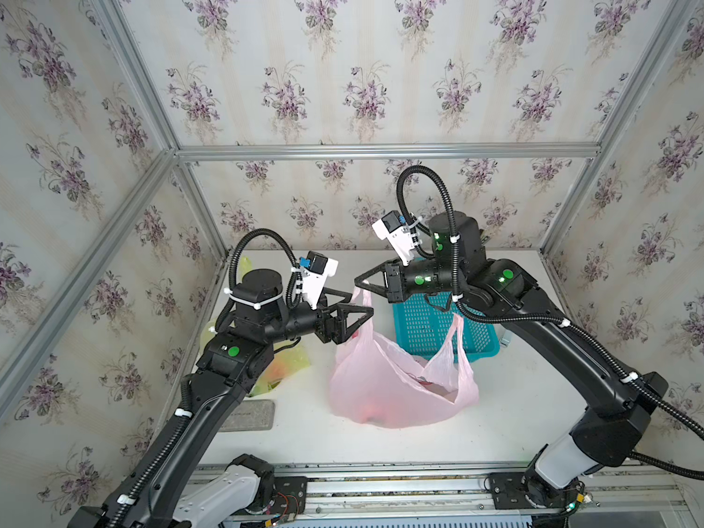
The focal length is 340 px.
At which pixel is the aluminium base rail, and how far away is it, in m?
(338, 492), 0.755 m
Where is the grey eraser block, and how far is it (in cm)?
(256, 415), 82.0 cm
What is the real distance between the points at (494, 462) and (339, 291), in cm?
56.3
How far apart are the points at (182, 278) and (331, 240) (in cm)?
48.5
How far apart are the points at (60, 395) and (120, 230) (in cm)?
33.2
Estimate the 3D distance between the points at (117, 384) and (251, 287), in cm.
53.2
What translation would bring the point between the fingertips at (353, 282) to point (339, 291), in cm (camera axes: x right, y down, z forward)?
-3.0, 1.8, 3.7
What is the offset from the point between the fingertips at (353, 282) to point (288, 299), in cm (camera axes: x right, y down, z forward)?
-9.8, 2.8, -7.6
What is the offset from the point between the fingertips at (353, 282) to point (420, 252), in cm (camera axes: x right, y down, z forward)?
11.5, -5.0, -4.4
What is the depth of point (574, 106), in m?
0.900
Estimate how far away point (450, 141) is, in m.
0.979
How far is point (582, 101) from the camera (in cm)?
88.8
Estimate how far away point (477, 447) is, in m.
0.822
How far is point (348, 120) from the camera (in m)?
0.927
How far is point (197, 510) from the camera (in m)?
0.487
